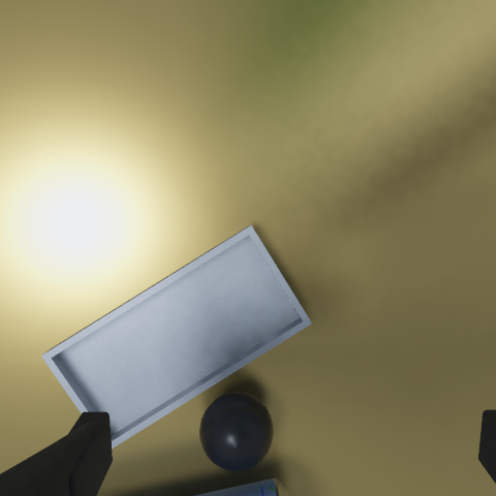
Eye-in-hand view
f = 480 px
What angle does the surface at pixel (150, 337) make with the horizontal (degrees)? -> 0
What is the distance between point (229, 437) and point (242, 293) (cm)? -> 6
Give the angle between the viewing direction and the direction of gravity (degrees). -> 5
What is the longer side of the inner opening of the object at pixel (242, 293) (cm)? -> 10
